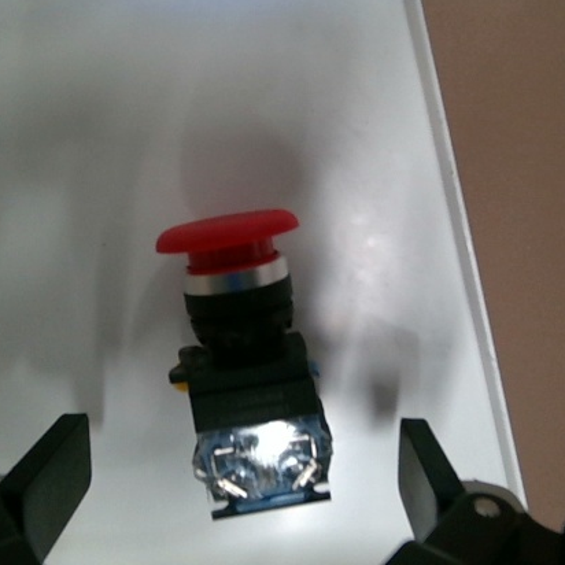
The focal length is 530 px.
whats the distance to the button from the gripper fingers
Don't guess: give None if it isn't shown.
roughly 37 millimeters
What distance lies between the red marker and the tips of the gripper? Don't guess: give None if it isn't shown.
None
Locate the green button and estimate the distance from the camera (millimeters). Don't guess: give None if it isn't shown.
None
